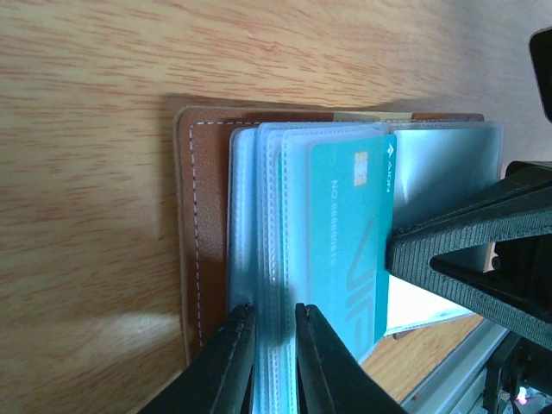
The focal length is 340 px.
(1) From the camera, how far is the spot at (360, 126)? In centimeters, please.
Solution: ~10.7 centimeters
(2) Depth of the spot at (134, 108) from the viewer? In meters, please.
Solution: ~0.074 meters
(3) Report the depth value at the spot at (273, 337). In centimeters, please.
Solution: ~9.4 centimeters
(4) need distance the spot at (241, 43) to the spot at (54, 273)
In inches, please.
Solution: ~2.8 inches
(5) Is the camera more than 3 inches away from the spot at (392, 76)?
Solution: yep
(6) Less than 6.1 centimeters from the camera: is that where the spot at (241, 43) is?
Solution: nope
